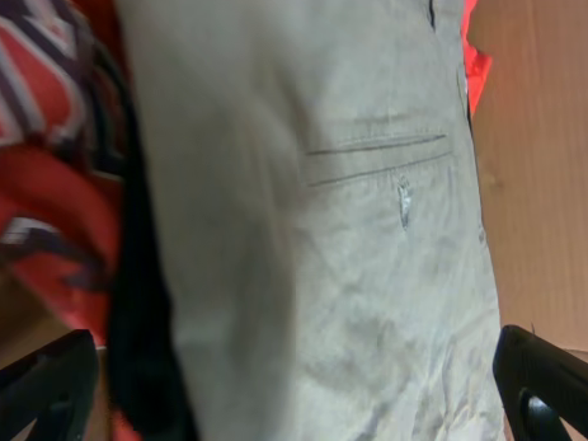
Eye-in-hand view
As far as I can tell, the pale cloth at x=305, y=134 is 13.4 centimeters from the camera.
The side-to-side move that centers the gripper on the pale cloth at x=305, y=134 is 0.4 centimeters right.
